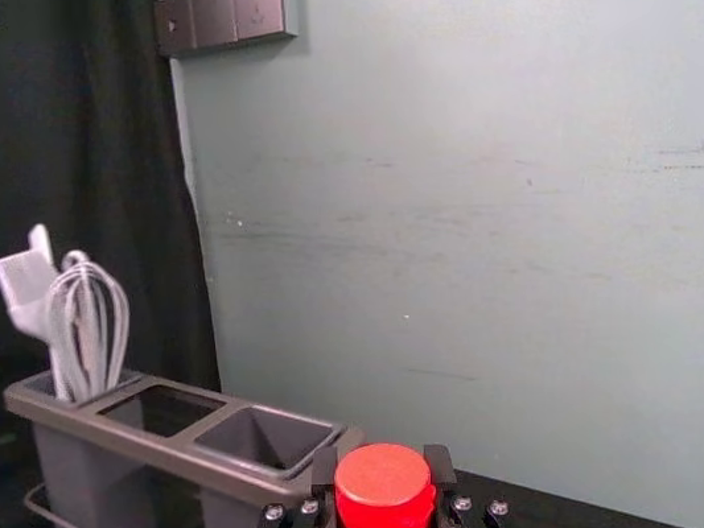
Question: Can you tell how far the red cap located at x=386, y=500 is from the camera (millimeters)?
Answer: Looks like 131 millimeters.

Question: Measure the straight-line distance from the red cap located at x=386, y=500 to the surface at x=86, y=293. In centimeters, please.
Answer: About 24.6 centimeters.

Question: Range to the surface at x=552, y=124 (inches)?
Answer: Roughly 26.0 inches.

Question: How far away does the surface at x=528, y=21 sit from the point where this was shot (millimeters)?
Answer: It's roughly 649 millimeters from the lens.

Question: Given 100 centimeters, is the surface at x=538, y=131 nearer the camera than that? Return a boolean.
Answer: True

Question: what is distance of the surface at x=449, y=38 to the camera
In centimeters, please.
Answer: 69.8 centimeters, roughly.

